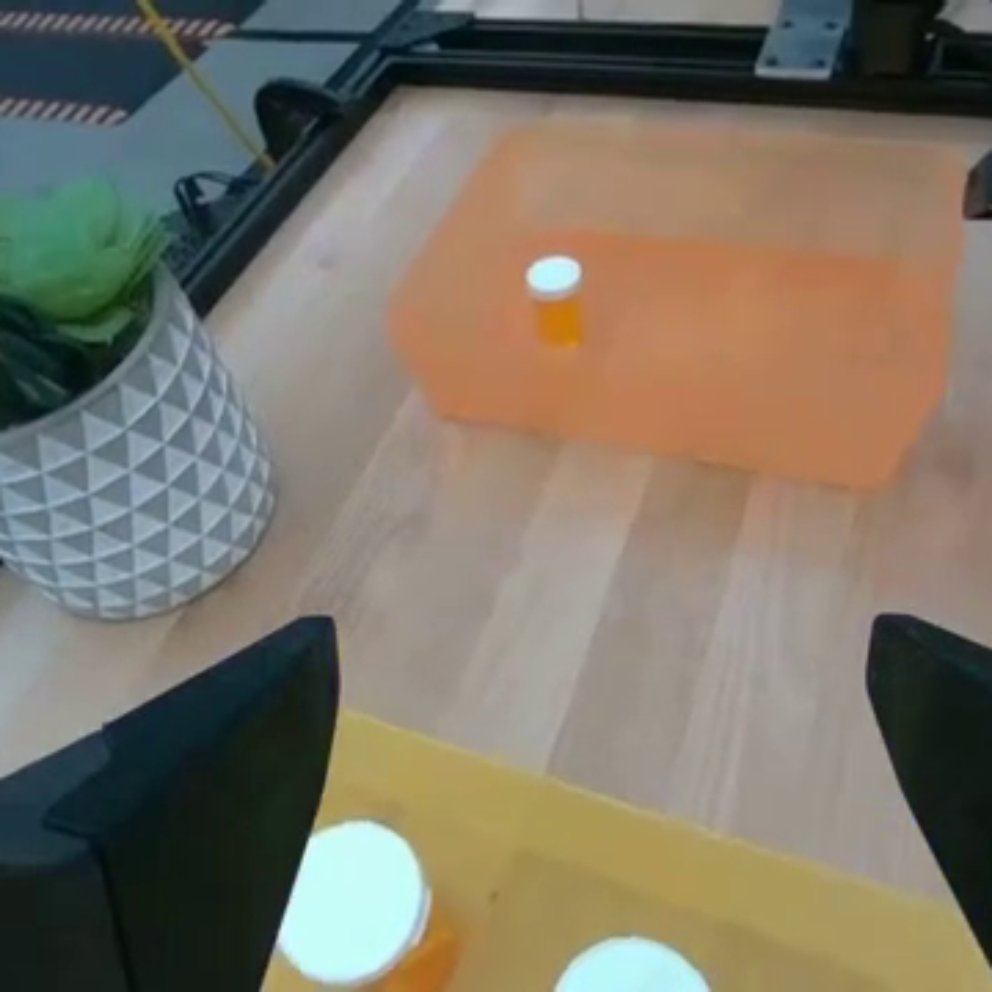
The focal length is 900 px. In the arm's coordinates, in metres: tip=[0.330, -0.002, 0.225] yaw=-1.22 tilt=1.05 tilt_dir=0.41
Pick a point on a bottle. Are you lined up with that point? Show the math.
Bottle: pixel (365, 938)
Where the gripper would land if it went straight down: below the image
Offset right in the image ≈ -0.075 m
Offset up in the image ≈ 0.011 m
Image right, in the arm's axes = (cos(yaw), sin(yaw)) = (cos(-1.22), sin(-1.22)) = (0.344, -0.939)
Image up, in the arm's axes = (-sin(yaw), cos(yaw)) = (0.939, 0.344)
Move = offset right · image right + offset up · image up = -0.075 · (0.344, -0.939) + 0.011 · (0.939, 0.344) = (-0.015, 0.074) m
Target = tip + move = (0.330, -0.002) + (-0.015, 0.074) = (0.315, 0.072) m
Length of the move = √((-0.015)² + 0.074²) = 0.076 m
Lined up (within 0.02 m)? 0.076 ≥ 0.02, so no
